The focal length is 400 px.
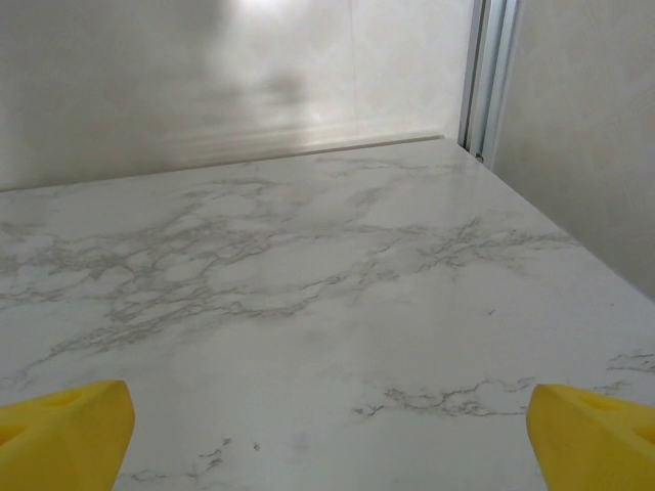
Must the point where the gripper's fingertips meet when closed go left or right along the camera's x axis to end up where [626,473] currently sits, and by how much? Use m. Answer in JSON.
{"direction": "right", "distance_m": 0.048}

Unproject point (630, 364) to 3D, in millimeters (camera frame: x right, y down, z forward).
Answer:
(166, 63, 218)

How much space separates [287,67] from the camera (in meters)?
0.437

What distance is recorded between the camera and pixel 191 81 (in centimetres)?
42.6

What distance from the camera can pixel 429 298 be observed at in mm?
269

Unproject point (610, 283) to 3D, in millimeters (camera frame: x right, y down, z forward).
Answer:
(192, 24, 271)

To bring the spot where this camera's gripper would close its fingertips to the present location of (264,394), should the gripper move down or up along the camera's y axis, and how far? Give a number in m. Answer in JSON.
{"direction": "down", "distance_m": 0.042}

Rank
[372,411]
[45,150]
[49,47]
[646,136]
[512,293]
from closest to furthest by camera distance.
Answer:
[372,411] < [512,293] < [646,136] < [49,47] < [45,150]

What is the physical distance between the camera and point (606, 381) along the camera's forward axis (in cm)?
21.0

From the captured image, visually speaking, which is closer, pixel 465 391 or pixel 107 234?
pixel 465 391

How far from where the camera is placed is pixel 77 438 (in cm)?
7.5

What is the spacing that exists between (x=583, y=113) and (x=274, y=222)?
0.955 feet

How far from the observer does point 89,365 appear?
0.777 ft

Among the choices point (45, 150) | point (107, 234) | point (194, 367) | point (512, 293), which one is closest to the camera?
point (194, 367)

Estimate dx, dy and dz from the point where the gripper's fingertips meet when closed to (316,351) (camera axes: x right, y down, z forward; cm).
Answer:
(-0.7, 2.4, 14.4)

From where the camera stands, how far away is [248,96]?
44.6 centimetres

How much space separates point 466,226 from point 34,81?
43.8cm

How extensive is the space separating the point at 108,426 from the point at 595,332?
25.6 centimetres

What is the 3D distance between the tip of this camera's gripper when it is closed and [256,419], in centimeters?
12.6

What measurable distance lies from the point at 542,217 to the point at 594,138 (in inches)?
3.28

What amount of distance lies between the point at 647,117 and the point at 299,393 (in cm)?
31.7

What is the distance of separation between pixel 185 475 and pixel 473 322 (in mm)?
179

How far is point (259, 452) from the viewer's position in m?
0.189

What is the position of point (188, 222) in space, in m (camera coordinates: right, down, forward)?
(-0.126, -0.024, 0.366)

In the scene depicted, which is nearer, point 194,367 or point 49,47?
point 194,367

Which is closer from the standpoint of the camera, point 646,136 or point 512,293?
point 512,293

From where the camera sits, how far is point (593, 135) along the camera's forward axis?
34.7 centimetres
